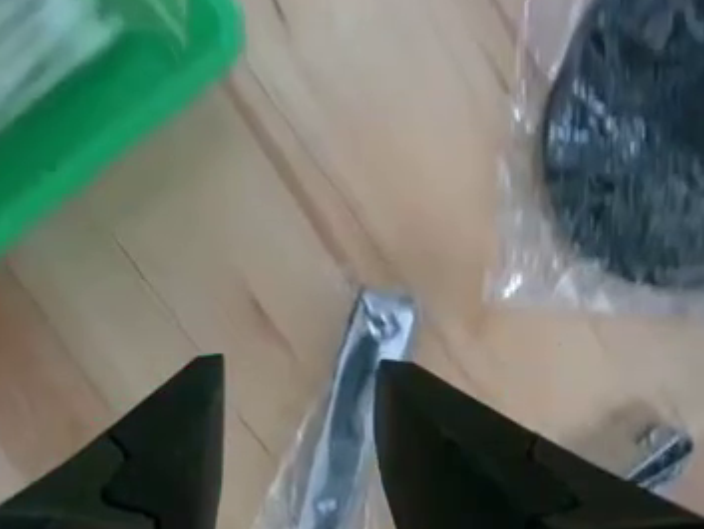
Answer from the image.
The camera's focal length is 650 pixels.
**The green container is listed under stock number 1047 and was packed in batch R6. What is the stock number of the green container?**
1047

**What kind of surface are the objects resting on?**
A light wooden surface

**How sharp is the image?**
Rather blurry and soft

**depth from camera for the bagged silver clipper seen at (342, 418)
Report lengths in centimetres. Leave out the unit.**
18.2

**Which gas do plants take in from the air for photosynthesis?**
Carbon dioxide

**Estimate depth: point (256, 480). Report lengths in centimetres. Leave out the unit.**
18.5

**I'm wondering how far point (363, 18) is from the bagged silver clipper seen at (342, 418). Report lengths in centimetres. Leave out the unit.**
10.8

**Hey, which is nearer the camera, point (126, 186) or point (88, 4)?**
point (88, 4)

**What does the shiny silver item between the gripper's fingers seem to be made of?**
It seems to be made of polished metal.

